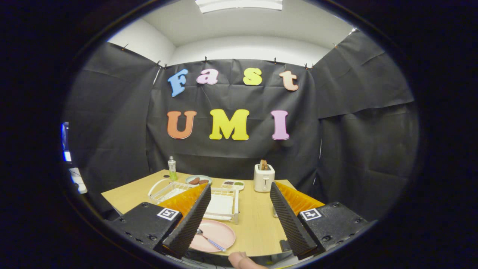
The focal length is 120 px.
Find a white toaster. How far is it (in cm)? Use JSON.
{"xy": [264, 176], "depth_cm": 69.1}
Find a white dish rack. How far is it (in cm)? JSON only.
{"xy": [223, 207], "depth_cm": 48.0}
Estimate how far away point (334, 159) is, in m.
0.762
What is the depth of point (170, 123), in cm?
102.1
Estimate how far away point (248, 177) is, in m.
1.020
